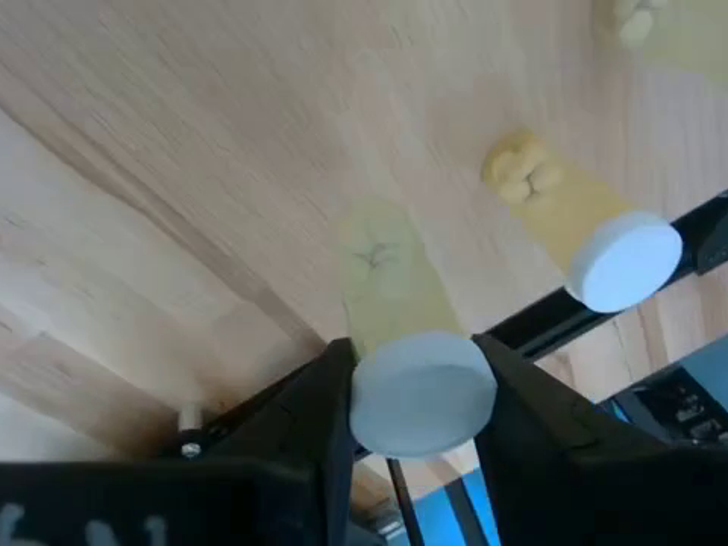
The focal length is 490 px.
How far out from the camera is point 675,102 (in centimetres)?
16.4

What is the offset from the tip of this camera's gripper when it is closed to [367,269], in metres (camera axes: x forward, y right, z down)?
(0.003, -0.008, -0.020)

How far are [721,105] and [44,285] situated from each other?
264 millimetres

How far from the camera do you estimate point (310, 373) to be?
3.34 inches

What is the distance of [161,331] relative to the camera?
0.230 m

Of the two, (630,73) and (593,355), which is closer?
(630,73)

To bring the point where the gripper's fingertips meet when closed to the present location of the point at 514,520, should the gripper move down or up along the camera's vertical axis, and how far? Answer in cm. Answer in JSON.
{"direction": "down", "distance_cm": 2.0}

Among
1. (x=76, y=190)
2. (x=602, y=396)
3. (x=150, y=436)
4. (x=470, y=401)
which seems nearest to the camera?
(x=470, y=401)

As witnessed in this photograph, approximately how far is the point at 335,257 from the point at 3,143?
11.8 centimetres

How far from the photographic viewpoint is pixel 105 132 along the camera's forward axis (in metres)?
0.169

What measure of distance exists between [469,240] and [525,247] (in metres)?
0.026

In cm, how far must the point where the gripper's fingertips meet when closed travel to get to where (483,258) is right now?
9.1

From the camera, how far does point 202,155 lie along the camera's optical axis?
0.137 meters

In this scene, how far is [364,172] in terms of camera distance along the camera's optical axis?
0.153 m

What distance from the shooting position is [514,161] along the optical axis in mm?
154

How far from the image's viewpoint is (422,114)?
0.145 meters

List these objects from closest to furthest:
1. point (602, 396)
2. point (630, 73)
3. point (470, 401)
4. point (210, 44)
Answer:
point (470, 401) → point (210, 44) → point (630, 73) → point (602, 396)

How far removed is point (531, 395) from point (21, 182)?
0.184m

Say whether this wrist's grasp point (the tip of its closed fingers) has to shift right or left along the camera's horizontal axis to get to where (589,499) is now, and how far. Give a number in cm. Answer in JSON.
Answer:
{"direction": "right", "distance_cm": 1.7}

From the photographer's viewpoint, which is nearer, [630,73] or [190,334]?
[630,73]

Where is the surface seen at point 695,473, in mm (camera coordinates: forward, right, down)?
(41, 28, 17)

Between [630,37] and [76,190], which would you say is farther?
[76,190]

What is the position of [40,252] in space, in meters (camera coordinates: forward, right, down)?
(0.190, -0.128, -0.008)

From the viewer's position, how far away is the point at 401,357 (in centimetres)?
8.3

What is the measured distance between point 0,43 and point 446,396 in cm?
16.5

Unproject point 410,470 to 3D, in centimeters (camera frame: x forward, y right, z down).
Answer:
(36.8, 3.5, 14.8)

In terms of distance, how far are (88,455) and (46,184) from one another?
17.2cm
